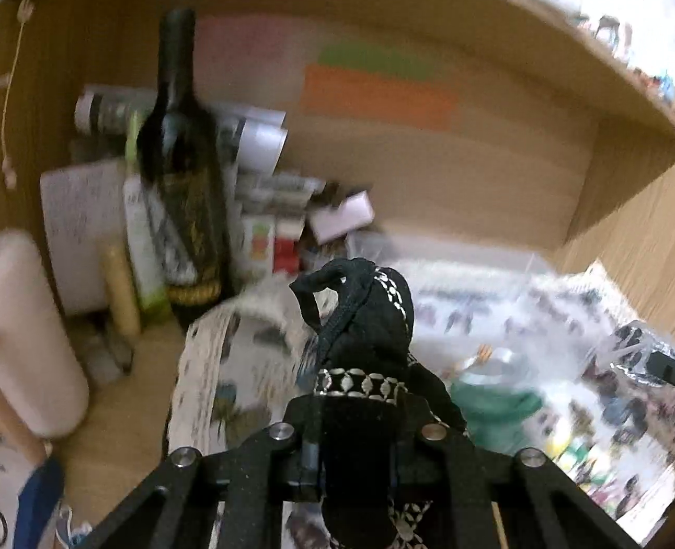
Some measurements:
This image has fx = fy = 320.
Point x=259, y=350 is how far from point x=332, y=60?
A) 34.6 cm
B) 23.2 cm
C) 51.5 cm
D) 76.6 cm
A
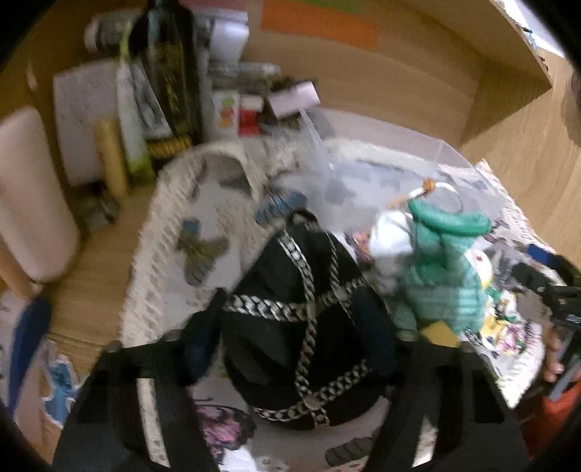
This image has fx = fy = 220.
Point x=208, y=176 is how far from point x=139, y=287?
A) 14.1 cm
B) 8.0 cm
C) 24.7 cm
A
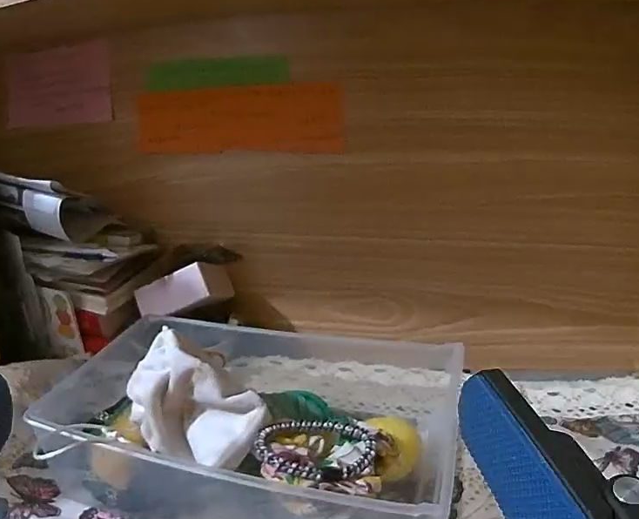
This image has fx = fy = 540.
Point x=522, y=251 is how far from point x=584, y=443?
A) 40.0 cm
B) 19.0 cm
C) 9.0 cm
B
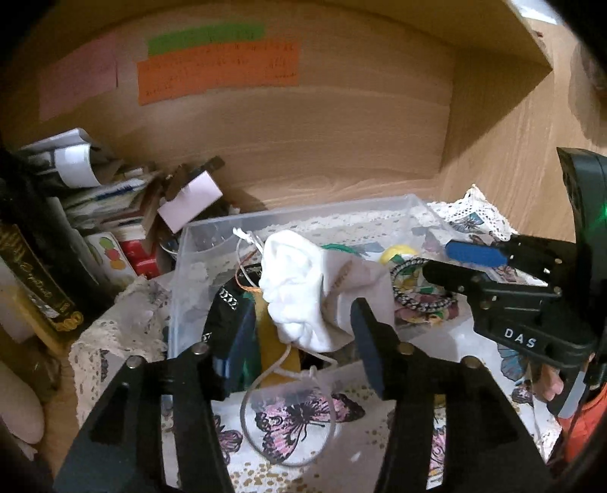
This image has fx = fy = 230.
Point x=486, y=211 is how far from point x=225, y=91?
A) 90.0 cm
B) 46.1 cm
B
